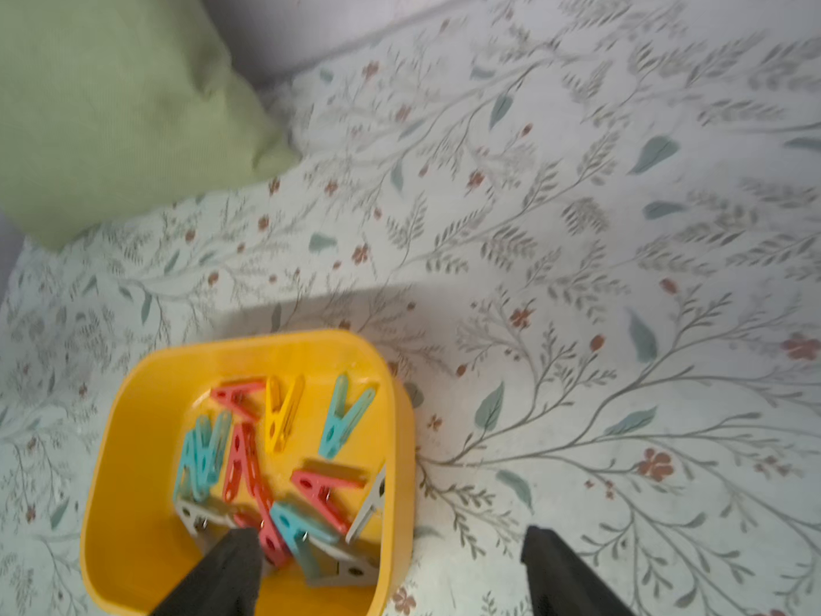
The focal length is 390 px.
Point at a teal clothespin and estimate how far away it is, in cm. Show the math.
Location: (295, 525)
Opposite edges: (288, 546), (324, 524)
Apparent size = sqrt((324 - 288)^2 + (546 - 524)^2) = 42 px
Real size ≈ 3.0 cm
Depth = focal length * real size / apparent size = 390 * 3.0 / 42 = 27.9 cm
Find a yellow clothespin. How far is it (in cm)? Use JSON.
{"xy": [280, 407], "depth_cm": 32.1}
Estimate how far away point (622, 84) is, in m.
0.279
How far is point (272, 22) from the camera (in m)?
0.444
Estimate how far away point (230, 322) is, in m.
0.377
